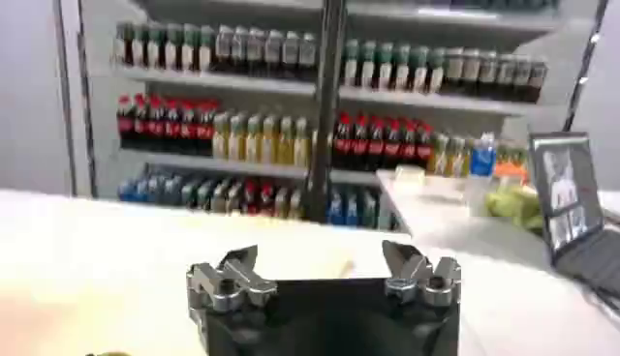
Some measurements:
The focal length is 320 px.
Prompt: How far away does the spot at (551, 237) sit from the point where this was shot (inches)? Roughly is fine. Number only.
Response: 23

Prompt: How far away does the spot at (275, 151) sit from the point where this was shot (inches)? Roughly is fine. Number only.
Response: 56

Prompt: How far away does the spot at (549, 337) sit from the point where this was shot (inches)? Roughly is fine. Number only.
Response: 16

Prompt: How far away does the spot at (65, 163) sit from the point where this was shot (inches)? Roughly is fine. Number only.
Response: 82

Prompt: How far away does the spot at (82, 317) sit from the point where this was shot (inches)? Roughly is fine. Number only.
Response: 14

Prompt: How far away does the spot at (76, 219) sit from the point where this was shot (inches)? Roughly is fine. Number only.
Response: 23

